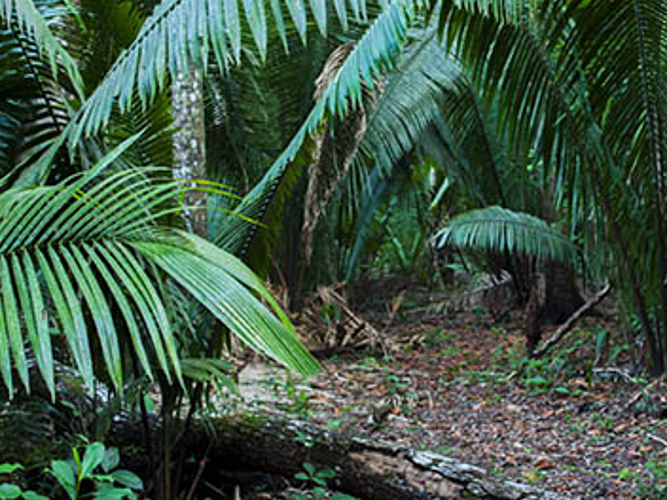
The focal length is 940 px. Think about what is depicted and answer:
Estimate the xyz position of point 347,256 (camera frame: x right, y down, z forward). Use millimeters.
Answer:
(115, 50, 7355)

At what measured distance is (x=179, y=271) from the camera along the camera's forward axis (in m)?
1.67

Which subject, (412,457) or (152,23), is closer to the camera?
(152,23)

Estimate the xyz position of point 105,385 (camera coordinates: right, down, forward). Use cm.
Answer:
(-77, 45, 328)

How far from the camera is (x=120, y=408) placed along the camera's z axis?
103 inches

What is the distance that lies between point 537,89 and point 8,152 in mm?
2435

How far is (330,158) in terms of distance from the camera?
4.89 metres

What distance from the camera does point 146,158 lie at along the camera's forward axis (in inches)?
125

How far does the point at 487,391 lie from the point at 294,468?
216 centimetres

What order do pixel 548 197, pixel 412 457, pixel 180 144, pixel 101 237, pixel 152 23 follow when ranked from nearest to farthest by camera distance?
pixel 101 237
pixel 152 23
pixel 412 457
pixel 180 144
pixel 548 197

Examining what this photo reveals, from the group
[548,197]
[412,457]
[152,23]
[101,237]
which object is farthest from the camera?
[548,197]

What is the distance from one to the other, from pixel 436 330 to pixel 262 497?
3.78 meters

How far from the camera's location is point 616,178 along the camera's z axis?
4.38 metres

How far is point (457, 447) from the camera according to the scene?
163 inches

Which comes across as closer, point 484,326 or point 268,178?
point 268,178

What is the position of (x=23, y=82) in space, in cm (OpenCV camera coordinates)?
(-91, -50, 283)

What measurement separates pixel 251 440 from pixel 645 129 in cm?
222

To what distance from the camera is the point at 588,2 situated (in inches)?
154

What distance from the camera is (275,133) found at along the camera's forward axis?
264 inches

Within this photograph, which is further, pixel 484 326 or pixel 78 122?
pixel 484 326

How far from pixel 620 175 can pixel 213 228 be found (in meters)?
2.02

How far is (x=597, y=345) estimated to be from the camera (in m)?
5.35

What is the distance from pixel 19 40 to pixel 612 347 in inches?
152
